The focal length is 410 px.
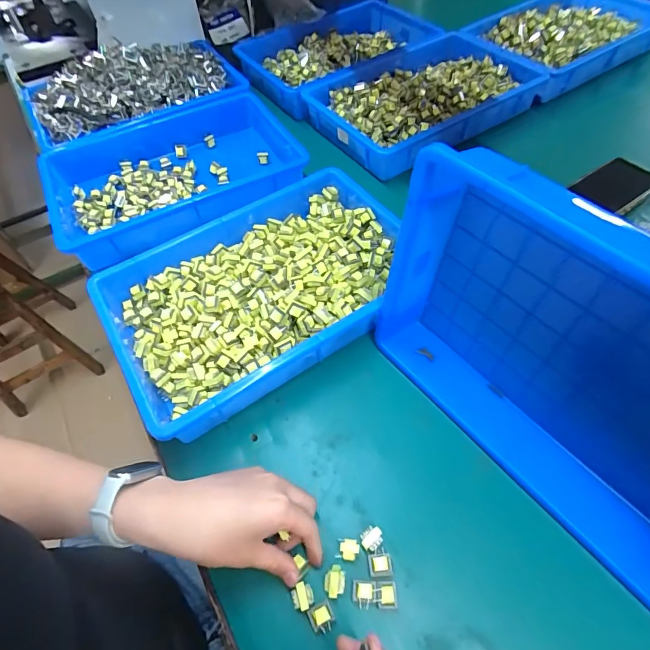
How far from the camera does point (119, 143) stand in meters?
0.676

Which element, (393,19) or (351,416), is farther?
(393,19)

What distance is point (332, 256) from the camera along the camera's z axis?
1.711ft

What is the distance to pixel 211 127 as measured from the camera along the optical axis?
71.7 cm

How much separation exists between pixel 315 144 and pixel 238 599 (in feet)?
2.392

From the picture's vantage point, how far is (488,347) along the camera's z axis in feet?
1.396

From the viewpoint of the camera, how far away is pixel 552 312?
1.141 ft

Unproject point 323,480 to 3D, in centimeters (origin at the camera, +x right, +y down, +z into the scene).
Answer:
(-0.2, 15.4, 40.1)

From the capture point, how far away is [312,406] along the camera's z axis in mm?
451

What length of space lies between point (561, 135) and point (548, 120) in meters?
0.062

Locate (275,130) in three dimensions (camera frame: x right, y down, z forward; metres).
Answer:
(-0.088, -0.348, 0.725)

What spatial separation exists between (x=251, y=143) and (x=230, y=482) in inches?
24.17

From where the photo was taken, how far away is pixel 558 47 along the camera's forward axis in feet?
2.431

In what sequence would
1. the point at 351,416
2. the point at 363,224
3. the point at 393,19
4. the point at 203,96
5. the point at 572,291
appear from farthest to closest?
the point at 393,19
the point at 203,96
the point at 363,224
the point at 351,416
the point at 572,291

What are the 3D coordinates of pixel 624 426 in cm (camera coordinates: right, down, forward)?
(25.2, 8.5, 34.1)

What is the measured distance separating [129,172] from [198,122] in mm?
149

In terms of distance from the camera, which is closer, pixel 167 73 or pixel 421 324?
pixel 421 324

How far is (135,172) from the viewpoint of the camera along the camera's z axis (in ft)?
2.211

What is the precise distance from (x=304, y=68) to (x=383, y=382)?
0.673 meters

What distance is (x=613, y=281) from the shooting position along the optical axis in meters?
0.295

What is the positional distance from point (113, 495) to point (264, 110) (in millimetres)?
667

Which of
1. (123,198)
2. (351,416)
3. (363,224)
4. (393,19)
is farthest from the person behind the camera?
(393,19)

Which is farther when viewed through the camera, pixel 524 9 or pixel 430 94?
pixel 524 9
